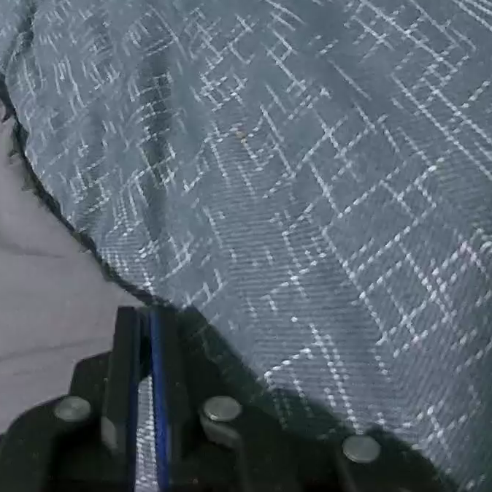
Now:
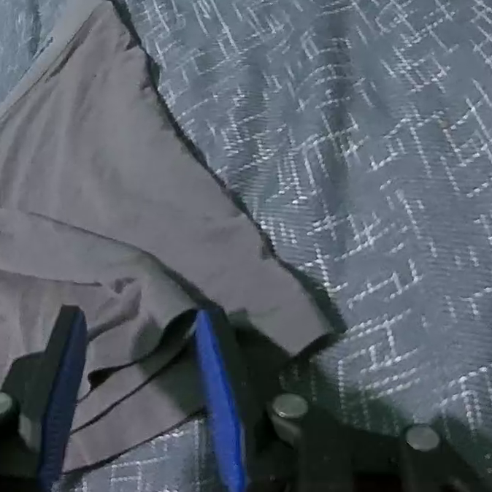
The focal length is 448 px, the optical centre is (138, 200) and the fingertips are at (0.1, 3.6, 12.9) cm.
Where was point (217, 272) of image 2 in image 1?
[73, 308]
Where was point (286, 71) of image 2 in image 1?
[118, 115]
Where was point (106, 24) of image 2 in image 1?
out of view
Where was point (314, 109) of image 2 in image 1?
[135, 146]
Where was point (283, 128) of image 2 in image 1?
[116, 168]
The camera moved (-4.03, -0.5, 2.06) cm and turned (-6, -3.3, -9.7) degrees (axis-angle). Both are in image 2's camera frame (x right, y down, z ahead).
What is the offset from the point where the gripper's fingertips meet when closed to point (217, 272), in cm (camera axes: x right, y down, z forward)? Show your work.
Match in image 1: (73, 308)
Lens distortion: small
With the camera's turn undone = (73, 308) rotated by (6, 3.3, 9.7) degrees = (87, 249)
Shift in x = 87 - 217 = -130 px
Pixels from centre = 87 - 138 = -51 px
Depth = (focal length * move right - pixels from centre * move ahead) / shift = (448 * (-4.03) - (-51) * 2.06) / (-130) = (-1805.44 - (-105.06)) / (-130) = -1700.38 / (-130) = 13.1 cm
Right of the camera = (x - centre x) * depth / focal length = (217 - 138) * 13.1 / 448 = 2.3 cm
Down from the camera = (y - centre y) * depth / focal length = (272 - 200) * 13.1 / 448 = 2.1 cm
Offset = (right, down, depth) - fingertips = (2.3, 2.1, 13.1) - (0.1, 3.6, 12.9) = (2.2, -1.5, 0.2) cm
Between the fingers? maybe
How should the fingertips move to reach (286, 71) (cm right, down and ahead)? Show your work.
Match in image 1: (118, 115)
Lens distortion: too large to triangulate
Estimated depth ≈ 13.5 cm
Right of the camera ≈ 4.8 cm
Down from the camera ≈ -4.2 cm
Offset = (right, down, depth) - fingertips = (4.8, -4.2, 13.5) - (0.1, 3.6, 12.9) = (4.7, -7.8, 0.6) cm
Between the fingers? no
